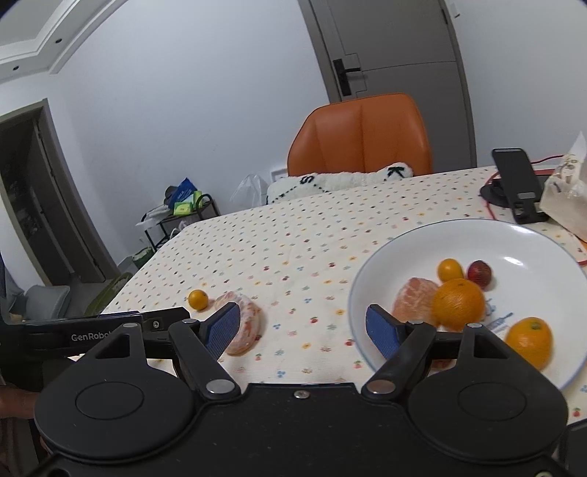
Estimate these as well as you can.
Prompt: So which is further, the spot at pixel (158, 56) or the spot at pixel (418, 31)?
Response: the spot at pixel (158, 56)

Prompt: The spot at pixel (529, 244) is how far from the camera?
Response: 0.6 ft

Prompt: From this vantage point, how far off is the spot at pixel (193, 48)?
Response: 4.6 ft

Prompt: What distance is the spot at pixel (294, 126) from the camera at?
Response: 5.3 ft

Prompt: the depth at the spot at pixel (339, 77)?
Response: 4.6 ft

